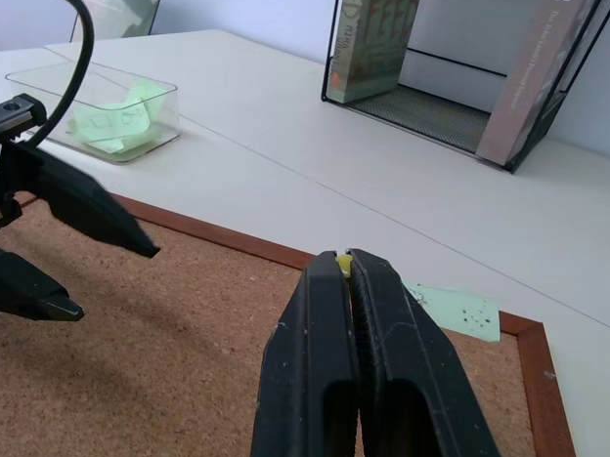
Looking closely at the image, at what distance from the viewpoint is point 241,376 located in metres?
0.19

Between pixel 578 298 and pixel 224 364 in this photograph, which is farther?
pixel 578 298

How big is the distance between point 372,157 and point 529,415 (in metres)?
0.31

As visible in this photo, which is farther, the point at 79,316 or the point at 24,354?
the point at 24,354

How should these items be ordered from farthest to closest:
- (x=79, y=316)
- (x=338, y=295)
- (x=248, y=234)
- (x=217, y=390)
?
(x=248, y=234)
(x=217, y=390)
(x=79, y=316)
(x=338, y=295)

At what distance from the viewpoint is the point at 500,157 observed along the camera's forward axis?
455 mm

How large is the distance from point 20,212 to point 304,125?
37.0 cm

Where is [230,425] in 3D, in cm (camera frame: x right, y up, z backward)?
(-3.4, -9.0, -17.4)

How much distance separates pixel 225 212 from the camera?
330 millimetres

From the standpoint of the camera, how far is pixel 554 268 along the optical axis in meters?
0.32

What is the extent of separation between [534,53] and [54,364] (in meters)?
0.48

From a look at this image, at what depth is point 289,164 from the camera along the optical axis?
41.2cm

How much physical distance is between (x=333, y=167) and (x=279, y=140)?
0.08m

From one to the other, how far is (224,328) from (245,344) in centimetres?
1.6

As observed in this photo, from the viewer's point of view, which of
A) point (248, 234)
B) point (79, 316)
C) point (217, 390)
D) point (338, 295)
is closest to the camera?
point (338, 295)

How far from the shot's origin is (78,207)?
0.16 m

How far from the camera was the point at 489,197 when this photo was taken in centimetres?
40.7

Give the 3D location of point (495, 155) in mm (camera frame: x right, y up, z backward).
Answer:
(227, 87, -459)

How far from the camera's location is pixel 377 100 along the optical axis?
60.5 cm

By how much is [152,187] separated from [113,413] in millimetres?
219

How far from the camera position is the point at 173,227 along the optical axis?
0.923 ft

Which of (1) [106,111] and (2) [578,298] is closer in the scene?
(2) [578,298]

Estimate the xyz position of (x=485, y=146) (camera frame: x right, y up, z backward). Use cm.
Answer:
(21.7, 9.8, -46.3)
